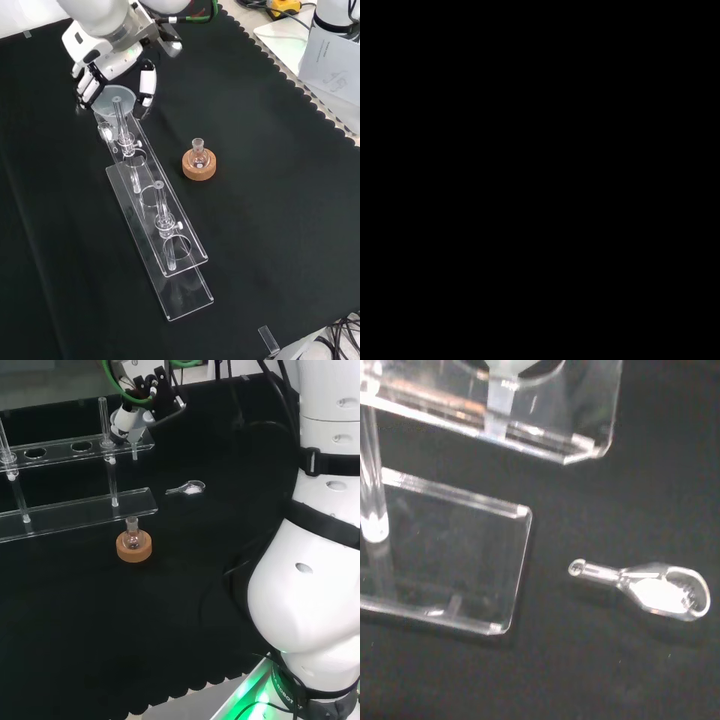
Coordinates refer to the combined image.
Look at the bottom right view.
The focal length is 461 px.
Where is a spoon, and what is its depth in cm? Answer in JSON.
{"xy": [660, 590], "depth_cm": 33.4}
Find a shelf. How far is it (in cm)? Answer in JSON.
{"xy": [565, 425], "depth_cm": 15.4}
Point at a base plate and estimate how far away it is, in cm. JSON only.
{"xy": [450, 561], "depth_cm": 31.3}
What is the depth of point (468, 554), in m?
0.319
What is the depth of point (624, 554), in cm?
35.2
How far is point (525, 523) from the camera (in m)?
0.340
